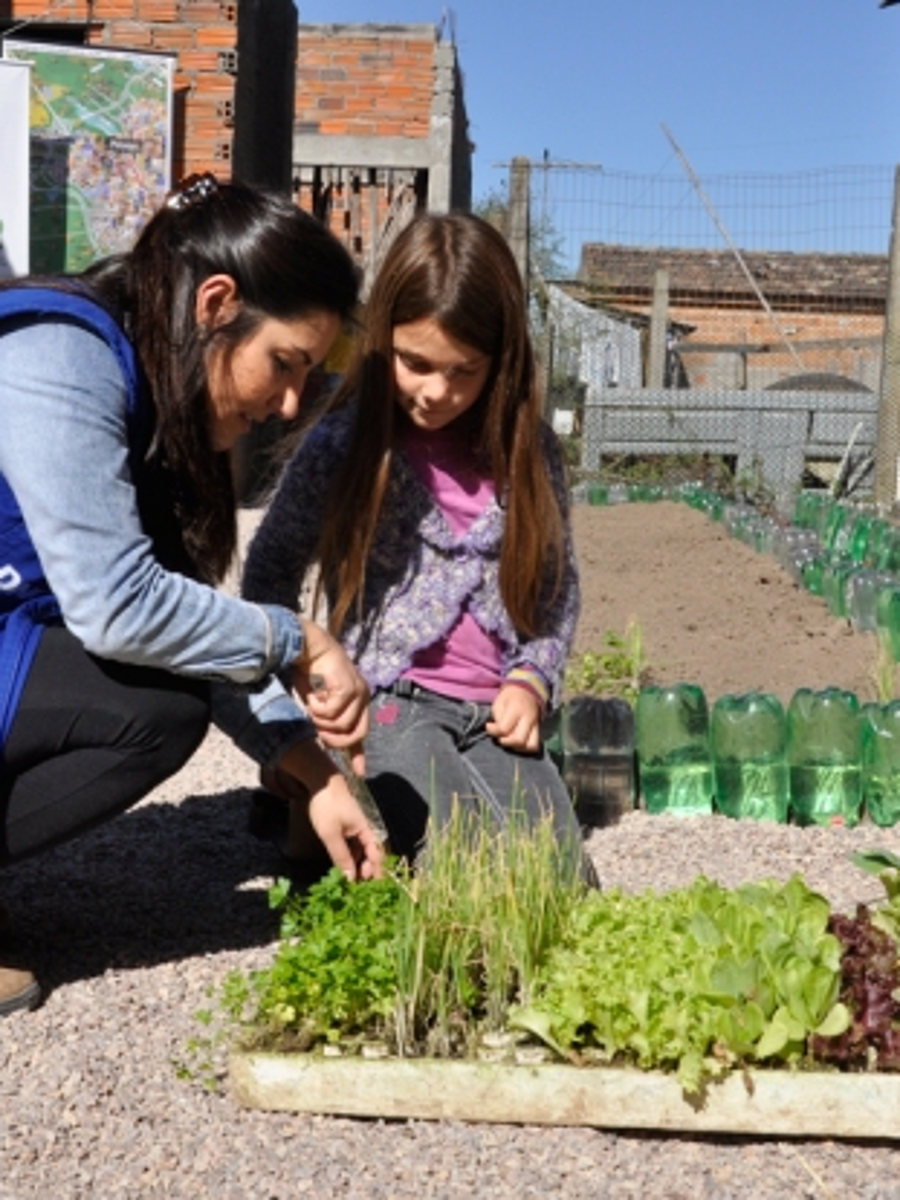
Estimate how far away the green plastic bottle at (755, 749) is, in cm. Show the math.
Opposite edges: (749, 691), (755, 820)
Real size ≈ 27.4 cm
Apparent size = √((755 - 749)² + (820 - 691)²) = 129 px
Focal length ≈ 1640 px
Depth = focal length · real size / apparent size = 1640 · 27.4 / 129 = 348.3 cm
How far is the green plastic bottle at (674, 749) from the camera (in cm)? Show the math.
Opposite edges: (669, 684), (678, 814)
Real size ≈ 28.0 cm
Apparent size = √((678 - 669)² + (814 - 684)²) = 130 px
Depth = focal length · real size / apparent size = 1640 · 28.0 / 130 = 353.2 cm
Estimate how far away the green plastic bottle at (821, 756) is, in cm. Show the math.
Opposite edges: (826, 687), (826, 825)
Real size ≈ 28.8 cm
Apparent size = 825 - 687 = 138 px
Depth = focal length · real size / apparent size = 1640 · 28.8 / 138 = 342.3 cm
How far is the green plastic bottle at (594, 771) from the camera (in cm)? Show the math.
Opposite edges: (598, 696), (597, 828)
Real size ≈ 28.0 cm
Apparent size = √((598 - 597)² + (828 - 696)²) = 132 px
Depth = focal length · real size / apparent size = 1640 · 28.0 / 132 = 347.9 cm
